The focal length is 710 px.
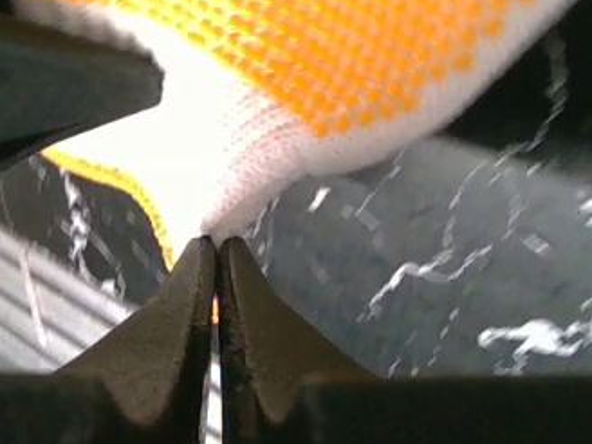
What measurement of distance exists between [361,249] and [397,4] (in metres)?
0.082

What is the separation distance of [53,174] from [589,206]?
0.591ft

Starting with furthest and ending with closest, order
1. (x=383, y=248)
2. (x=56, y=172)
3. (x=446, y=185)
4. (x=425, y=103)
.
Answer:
1. (x=56, y=172)
2. (x=383, y=248)
3. (x=446, y=185)
4. (x=425, y=103)

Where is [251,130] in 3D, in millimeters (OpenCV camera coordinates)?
(-9, -18, 137)

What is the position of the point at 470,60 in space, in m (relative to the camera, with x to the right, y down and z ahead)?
(0.030, -0.029, 0.126)

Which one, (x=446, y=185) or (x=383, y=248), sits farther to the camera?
(x=383, y=248)

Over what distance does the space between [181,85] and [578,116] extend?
7.8 centimetres

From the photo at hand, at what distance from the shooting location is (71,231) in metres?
0.267

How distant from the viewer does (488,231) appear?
6.59 inches

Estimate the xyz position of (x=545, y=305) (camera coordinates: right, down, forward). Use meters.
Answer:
(0.057, 0.019, 0.171)

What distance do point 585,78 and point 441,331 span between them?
0.081m

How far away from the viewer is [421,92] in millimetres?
129

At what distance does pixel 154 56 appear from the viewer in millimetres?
140

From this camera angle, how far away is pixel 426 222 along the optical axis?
17.5 centimetres

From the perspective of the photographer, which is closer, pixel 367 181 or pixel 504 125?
pixel 504 125

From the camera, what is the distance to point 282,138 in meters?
0.136

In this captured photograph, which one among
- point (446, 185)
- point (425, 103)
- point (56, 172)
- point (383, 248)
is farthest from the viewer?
point (56, 172)

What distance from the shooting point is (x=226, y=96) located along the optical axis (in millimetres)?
137

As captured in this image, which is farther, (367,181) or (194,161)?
(367,181)

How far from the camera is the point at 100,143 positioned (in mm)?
160

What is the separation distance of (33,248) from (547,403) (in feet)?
0.935

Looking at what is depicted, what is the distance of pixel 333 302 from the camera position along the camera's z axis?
0.209 m

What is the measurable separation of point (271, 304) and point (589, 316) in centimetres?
9.3
